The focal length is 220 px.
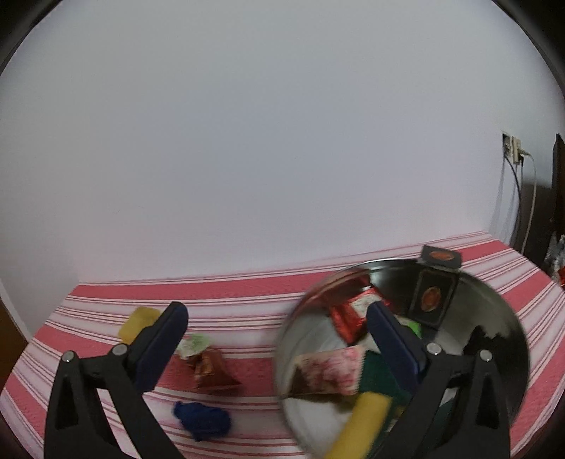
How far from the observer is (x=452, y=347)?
0.549ft

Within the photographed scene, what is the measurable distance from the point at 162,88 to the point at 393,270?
0.472 m

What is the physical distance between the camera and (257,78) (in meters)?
0.283

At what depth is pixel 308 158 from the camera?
0.346 metres

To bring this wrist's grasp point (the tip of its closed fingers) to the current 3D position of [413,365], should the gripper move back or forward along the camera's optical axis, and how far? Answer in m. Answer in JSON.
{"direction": "back", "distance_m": 0.073}

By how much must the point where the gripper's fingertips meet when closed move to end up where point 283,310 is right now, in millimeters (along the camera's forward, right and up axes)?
(162, 7, -62)

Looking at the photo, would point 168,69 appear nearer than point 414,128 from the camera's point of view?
Yes

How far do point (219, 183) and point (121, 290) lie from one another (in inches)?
12.24

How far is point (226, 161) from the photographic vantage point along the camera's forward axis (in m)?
0.340

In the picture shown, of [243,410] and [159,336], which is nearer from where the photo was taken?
[159,336]

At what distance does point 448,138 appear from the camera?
1.091ft

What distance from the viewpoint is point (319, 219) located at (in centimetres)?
39.2

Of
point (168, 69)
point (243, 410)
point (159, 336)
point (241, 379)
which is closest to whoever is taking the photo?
point (159, 336)

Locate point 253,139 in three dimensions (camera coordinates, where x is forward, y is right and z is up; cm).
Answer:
(32.8, -4.1, 16.6)

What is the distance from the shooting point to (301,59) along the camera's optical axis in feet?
0.886

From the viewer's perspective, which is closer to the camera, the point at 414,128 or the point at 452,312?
the point at 452,312

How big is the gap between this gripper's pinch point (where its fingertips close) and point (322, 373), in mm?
103

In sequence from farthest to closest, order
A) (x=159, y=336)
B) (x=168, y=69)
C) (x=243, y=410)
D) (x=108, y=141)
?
1. (x=108, y=141)
2. (x=168, y=69)
3. (x=243, y=410)
4. (x=159, y=336)

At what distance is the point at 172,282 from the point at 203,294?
92 mm

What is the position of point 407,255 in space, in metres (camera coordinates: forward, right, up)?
(0.394, 0.265, -0.029)

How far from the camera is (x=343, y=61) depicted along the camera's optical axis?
10.71 inches

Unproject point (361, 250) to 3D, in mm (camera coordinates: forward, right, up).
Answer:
(425, 168, -20)

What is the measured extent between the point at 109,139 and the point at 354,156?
1.534ft

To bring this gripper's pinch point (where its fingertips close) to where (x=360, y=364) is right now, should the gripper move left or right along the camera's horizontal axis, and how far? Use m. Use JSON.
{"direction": "right", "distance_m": 0.073}

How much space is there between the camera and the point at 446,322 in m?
0.200

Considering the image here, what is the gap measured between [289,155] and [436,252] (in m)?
0.266

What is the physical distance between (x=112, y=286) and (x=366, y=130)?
0.616 meters
